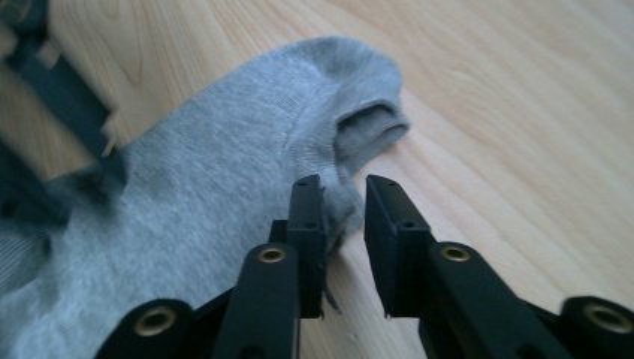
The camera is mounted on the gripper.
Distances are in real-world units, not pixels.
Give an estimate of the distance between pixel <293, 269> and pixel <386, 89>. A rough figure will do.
0.09m
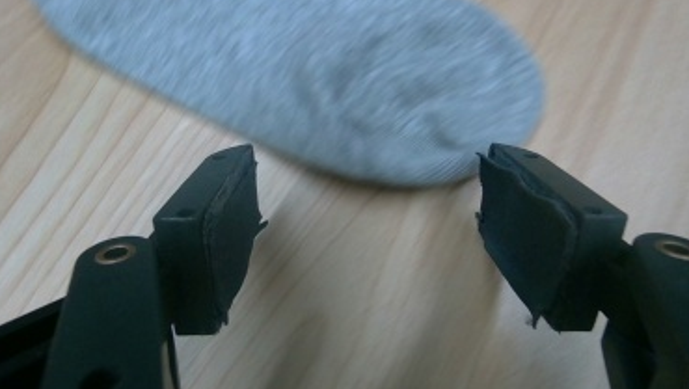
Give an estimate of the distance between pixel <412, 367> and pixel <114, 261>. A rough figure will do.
0.07m
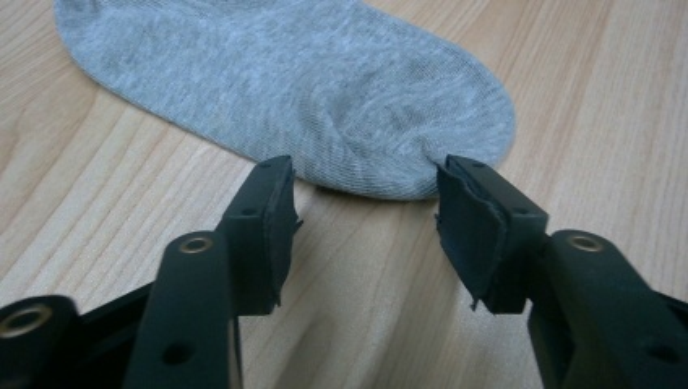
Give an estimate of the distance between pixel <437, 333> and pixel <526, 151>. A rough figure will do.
0.07m
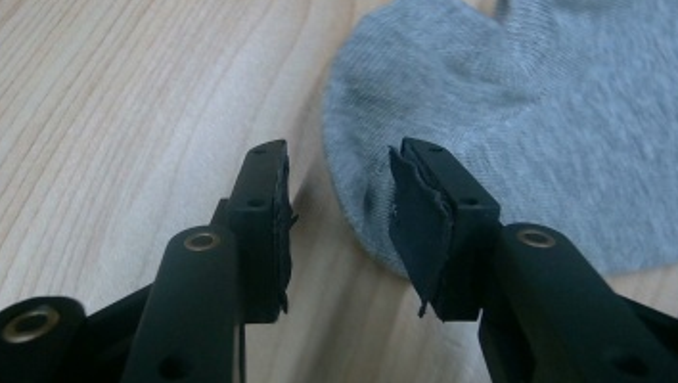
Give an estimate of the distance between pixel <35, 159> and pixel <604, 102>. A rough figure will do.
0.16m
